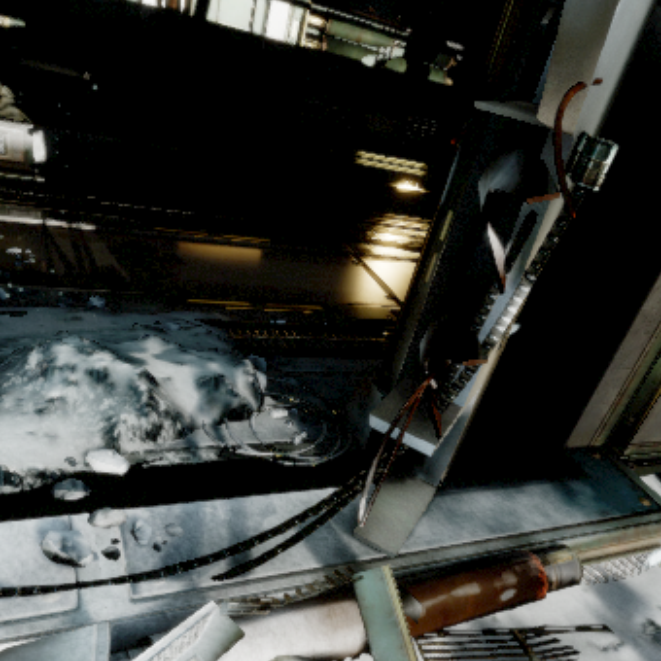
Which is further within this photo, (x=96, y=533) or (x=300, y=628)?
(x=96, y=533)

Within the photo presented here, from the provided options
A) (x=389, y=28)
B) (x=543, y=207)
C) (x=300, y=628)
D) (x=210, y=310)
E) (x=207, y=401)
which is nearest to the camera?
(x=543, y=207)

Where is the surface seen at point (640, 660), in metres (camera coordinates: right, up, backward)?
(1.63, -1.73, -2.97)

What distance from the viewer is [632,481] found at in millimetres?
4177

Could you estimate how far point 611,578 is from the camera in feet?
11.7

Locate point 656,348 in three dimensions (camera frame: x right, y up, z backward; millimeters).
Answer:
(2211, -145, -4122)

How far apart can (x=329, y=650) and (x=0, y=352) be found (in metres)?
2.76

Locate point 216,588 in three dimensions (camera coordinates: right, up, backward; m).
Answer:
(-0.49, -1.13, -2.60)

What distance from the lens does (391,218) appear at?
397 inches

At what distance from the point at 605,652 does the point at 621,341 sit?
6.27ft

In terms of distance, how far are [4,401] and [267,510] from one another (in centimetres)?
146

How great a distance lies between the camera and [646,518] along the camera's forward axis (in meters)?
3.82

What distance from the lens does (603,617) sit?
127 inches

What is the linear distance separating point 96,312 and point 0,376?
5.53 feet

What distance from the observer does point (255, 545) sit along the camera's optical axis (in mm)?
2654

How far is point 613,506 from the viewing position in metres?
3.85

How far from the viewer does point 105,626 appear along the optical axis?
2235mm

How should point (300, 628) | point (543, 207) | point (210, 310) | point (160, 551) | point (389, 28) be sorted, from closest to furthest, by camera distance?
1. point (543, 207)
2. point (300, 628)
3. point (160, 551)
4. point (210, 310)
5. point (389, 28)

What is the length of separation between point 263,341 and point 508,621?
3256 mm

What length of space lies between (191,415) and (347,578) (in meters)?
1.40

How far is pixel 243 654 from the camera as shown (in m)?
2.35

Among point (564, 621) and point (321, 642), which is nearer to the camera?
point (321, 642)

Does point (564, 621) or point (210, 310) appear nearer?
point (564, 621)
